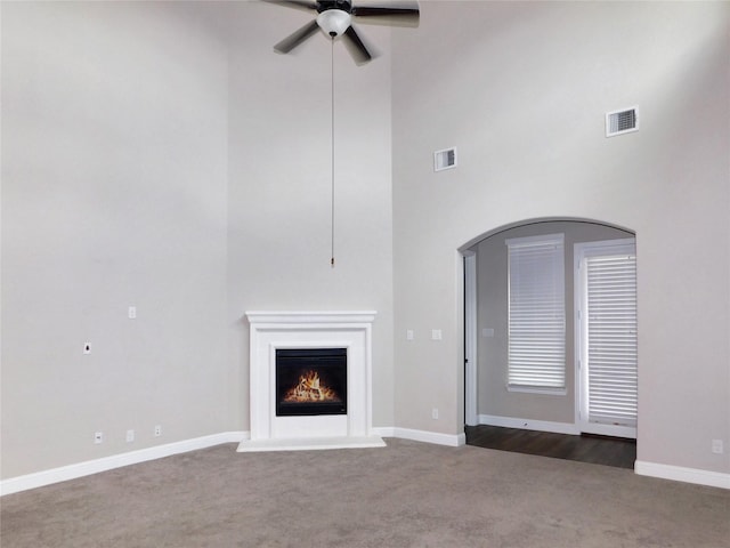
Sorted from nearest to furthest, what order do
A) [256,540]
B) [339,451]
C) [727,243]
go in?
1. [256,540]
2. [727,243]
3. [339,451]

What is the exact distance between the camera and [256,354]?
6.23 metres

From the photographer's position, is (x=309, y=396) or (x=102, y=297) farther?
(x=309, y=396)

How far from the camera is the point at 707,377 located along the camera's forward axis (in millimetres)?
4547

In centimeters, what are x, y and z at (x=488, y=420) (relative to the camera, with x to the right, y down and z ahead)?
(177, 209, 748)

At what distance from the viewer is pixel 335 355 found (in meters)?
6.40

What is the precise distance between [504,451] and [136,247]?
4551mm

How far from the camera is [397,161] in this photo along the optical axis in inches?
263

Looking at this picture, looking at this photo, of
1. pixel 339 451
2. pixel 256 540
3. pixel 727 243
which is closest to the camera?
pixel 256 540

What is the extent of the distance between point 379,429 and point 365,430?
0.18m

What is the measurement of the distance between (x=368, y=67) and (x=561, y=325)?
13.8ft

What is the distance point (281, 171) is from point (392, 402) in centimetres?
317

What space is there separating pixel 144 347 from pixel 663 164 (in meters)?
5.41

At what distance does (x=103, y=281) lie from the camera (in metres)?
5.18

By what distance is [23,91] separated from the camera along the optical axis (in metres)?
4.63

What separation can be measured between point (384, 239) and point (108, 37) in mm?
3697

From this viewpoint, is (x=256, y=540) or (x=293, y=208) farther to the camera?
(x=293, y=208)

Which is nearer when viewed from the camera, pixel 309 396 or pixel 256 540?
pixel 256 540

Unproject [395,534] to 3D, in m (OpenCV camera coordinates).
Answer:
(0.20, 1.76, 3.54)

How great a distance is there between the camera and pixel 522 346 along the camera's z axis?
726 cm

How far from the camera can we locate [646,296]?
16.1 feet

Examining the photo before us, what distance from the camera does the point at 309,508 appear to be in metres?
4.02

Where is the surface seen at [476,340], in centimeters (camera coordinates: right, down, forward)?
(162, 97, 762)
